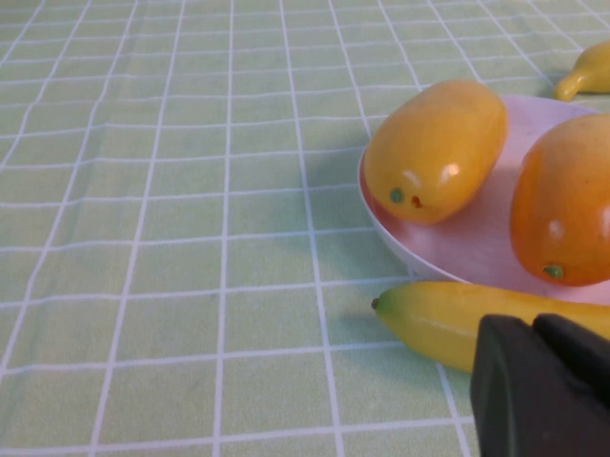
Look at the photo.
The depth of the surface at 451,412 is 233 millimeters.
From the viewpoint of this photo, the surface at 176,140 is 387 millimeters away.
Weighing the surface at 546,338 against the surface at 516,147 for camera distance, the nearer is the surface at 546,338.
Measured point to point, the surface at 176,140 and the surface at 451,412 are 251 millimeters apart.
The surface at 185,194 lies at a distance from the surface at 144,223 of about 32 millimeters.
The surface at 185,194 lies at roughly 344 millimeters from the camera.
